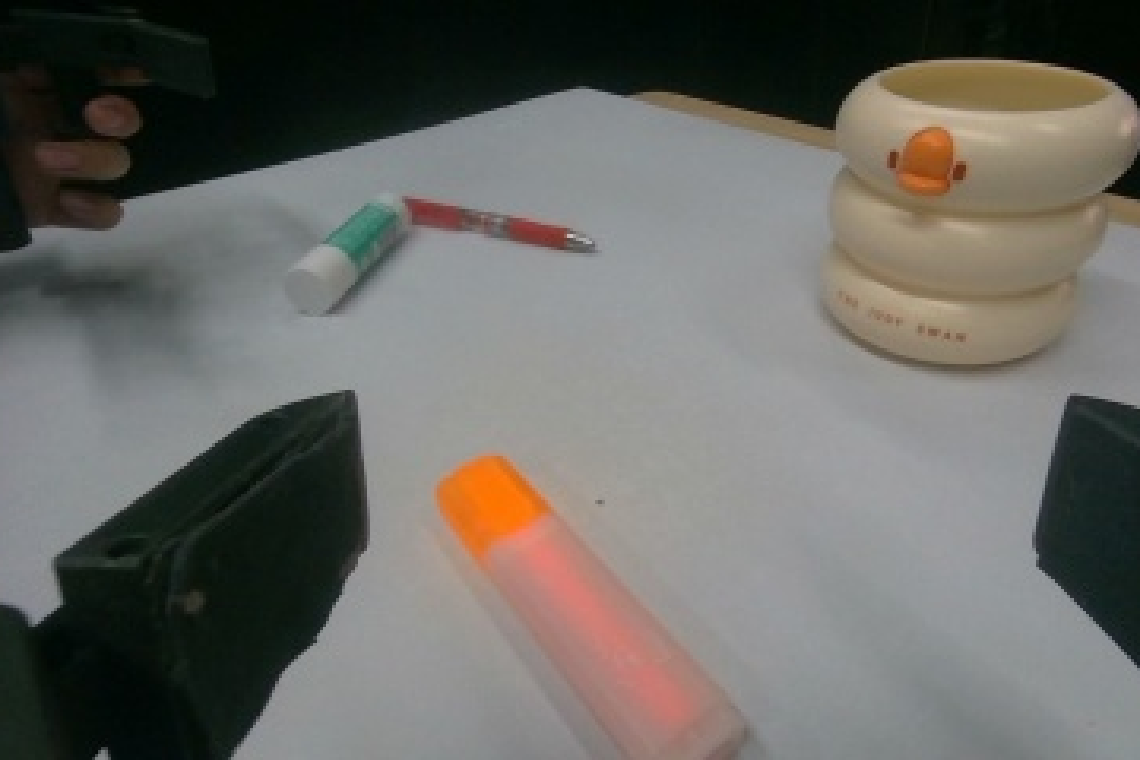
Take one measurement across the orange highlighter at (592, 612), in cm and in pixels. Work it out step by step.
Physical size ~ 2.5 cm
Edge pixels: (548, 654), (619, 587)
Size in the image = sqrt((619 - 548)**2 + (654 - 587)**2) = 98 px
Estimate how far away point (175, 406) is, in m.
0.28
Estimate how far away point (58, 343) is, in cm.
32.6
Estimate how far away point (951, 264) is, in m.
0.25
